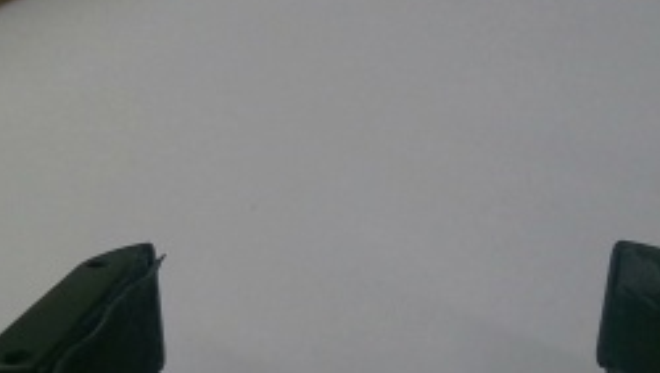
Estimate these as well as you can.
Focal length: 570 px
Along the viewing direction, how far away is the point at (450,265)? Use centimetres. 17.5 centimetres
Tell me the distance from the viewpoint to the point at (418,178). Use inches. 8.3 inches
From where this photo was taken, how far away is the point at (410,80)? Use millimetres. 264 millimetres
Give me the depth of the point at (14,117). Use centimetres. 26.5 centimetres
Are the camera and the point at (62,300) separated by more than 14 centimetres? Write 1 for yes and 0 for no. 0
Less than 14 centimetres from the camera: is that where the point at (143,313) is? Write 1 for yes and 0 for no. 1
